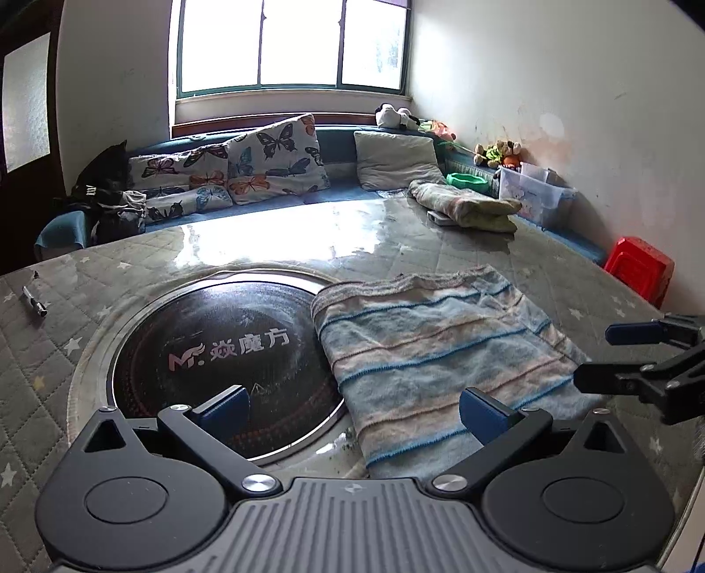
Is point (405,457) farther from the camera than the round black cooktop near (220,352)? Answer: No
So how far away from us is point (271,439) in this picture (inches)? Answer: The depth is 8.0 in.
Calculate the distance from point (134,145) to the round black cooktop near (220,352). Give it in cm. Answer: It's about 199.1 cm.
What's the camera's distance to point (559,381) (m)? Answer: 0.210 m, roughly.
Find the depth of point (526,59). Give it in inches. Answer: 57.0 in, roughly.
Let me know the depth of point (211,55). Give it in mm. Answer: The camera is 1873 mm from point (211,55).
